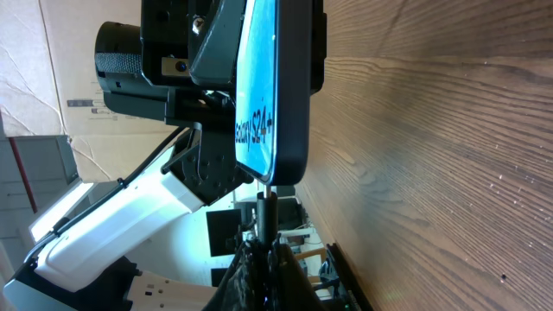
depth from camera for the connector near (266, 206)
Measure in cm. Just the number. 9.4
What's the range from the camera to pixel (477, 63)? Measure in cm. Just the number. 22.1
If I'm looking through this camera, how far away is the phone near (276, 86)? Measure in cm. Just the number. 5.9
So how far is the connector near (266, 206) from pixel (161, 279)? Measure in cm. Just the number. 36.6
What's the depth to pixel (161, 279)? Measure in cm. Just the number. 38.7
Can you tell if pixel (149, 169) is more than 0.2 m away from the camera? Yes.
